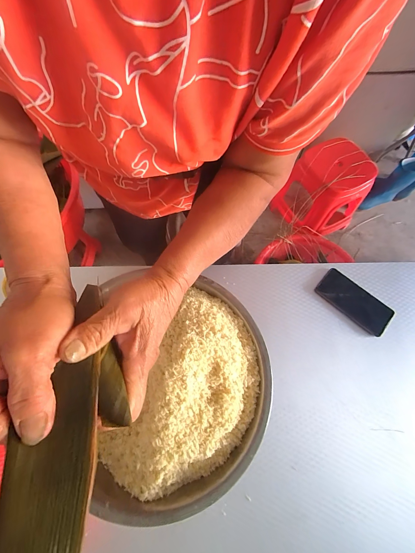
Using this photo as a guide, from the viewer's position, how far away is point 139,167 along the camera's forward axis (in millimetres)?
243

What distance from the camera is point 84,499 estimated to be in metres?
0.153

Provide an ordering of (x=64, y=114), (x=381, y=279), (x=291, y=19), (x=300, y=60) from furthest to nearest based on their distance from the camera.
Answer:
(x=381, y=279), (x=64, y=114), (x=300, y=60), (x=291, y=19)

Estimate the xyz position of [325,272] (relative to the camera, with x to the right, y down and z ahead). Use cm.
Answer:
(28.7, -0.9, 60.4)

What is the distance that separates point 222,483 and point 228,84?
19.03 inches

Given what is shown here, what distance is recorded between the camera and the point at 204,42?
15.7cm

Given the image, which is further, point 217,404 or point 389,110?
point 389,110

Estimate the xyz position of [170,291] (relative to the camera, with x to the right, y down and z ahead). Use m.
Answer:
(-0.033, 0.013, 0.227)

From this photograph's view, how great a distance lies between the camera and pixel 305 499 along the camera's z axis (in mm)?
440

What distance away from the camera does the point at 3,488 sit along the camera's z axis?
0.142 metres

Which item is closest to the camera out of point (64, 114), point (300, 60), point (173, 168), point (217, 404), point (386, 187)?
point (300, 60)

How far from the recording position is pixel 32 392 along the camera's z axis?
0.155 m

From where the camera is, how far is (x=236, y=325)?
0.454 m

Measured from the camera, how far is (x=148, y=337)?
0.204 metres

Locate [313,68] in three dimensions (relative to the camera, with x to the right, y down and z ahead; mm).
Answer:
(70, -138, 165)

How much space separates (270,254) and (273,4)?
0.940 metres

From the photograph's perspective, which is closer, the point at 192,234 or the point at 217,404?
the point at 192,234

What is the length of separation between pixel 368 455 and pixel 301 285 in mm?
357

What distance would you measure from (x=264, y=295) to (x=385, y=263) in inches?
12.96

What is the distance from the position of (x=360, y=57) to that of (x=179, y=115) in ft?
0.440

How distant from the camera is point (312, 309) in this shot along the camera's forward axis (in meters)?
0.575

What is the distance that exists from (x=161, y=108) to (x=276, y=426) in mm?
538

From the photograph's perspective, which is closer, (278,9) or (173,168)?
(278,9)
